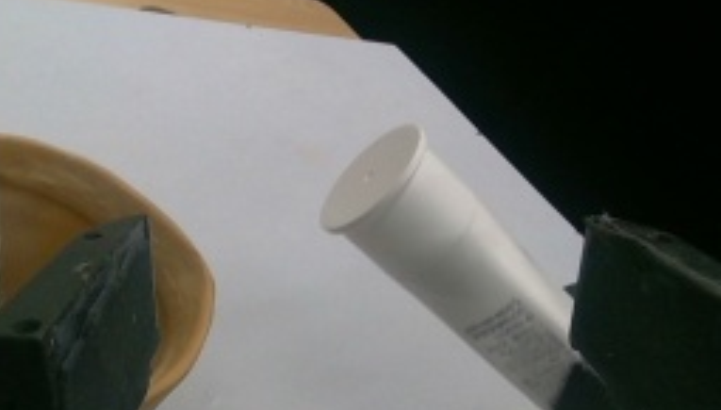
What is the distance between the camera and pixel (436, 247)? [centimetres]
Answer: 11.6cm
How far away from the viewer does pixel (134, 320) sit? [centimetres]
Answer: 8.3cm
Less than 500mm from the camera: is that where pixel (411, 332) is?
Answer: Yes
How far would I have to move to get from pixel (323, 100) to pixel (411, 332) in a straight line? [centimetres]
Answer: 19.7cm
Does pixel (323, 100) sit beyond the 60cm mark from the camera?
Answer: No
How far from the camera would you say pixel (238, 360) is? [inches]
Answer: 9.2in
